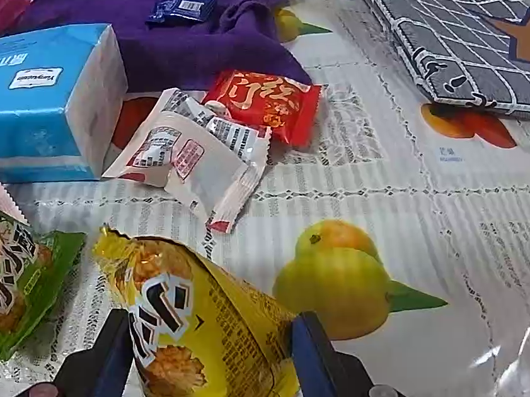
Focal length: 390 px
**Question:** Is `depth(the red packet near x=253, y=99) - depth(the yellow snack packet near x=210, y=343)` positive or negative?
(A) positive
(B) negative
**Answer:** (A)

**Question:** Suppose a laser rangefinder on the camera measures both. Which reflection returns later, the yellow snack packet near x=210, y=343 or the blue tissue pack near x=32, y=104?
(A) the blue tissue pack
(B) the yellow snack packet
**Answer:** (A)

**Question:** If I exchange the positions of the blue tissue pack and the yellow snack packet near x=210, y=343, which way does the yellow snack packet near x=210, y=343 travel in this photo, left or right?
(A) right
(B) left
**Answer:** (B)

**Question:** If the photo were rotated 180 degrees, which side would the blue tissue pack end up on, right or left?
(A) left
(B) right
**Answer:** (B)

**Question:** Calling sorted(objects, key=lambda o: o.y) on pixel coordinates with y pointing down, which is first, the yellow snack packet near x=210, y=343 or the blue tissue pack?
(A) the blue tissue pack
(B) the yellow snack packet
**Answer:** (A)

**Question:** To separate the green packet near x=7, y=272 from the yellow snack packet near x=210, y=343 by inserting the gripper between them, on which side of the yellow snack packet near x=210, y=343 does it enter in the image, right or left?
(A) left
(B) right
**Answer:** (A)

